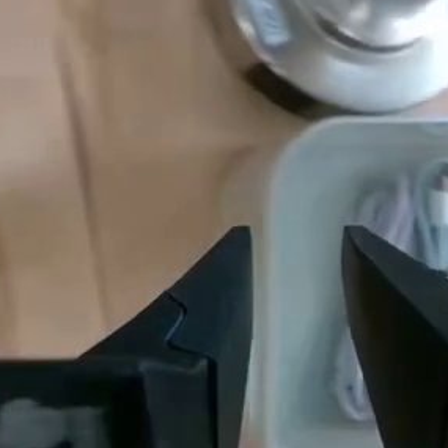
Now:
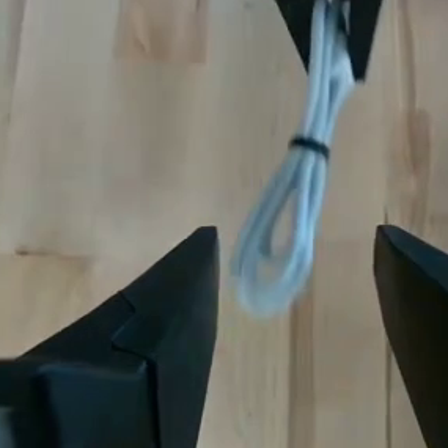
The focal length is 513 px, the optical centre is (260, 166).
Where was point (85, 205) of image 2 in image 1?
out of view
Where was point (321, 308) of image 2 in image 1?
out of view
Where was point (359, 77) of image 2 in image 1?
out of view
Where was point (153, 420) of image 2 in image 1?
on the gripper
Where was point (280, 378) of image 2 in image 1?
out of view
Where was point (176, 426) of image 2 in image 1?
on the gripper
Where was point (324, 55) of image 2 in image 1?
out of view
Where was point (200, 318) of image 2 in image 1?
on the gripper
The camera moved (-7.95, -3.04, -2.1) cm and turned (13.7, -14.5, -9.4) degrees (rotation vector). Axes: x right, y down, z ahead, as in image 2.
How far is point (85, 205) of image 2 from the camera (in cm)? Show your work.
In image 1: out of view, so can't triangulate
Estimated depth ≈ 22.9 cm
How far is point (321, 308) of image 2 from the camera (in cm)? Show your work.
In image 1: out of view, so can't triangulate
Estimated depth ≈ 22.9 cm
